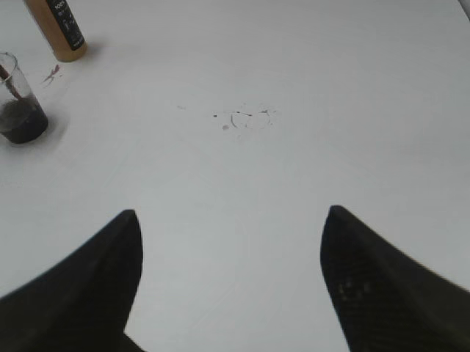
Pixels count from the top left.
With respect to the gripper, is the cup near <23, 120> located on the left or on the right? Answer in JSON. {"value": "left"}
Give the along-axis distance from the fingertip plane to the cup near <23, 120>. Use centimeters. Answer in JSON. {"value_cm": 31.9}
